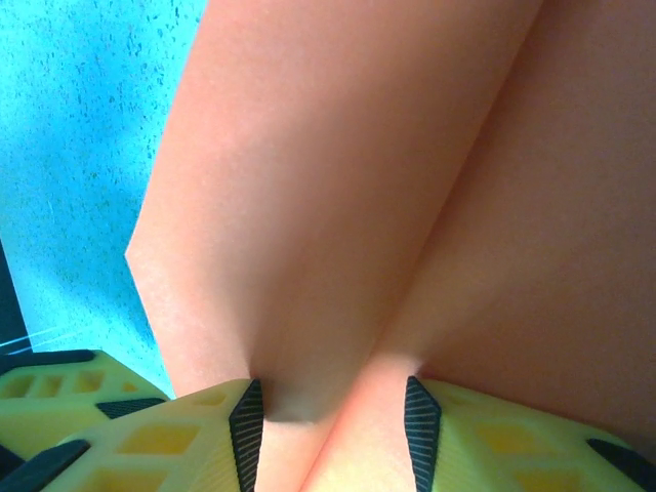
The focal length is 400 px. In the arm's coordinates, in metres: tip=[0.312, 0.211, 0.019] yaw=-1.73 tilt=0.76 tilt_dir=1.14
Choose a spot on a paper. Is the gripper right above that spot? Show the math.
Paper: at (338, 185)
Spot straight below the gripper: (353, 386)
Gap right in the picture ≈ 0.000 m
Gap up in the picture ≈ 0.050 m
Picture right, in the arm's axes = (cos(yaw), sin(yaw)) = (cos(-1.73), sin(-1.73)) = (-0.159, -0.987)
Picture up, in the arm's axes = (-sin(yaw), cos(yaw)) = (0.987, -0.159)
Move = gap right × picture right + gap up × picture up = 0.000 × (-0.159, -0.987) + 0.050 × (0.987, -0.159) = (0.049, -0.008) m
Goal = tip + move = (0.312, 0.211) + (0.049, -0.008) = (0.361, 0.203) m
Length of the move = √(0.049² + (-0.008)²) = 0.050 m
Lined up (within 0.02 m)? 0.050 ≥ 0.02, so no
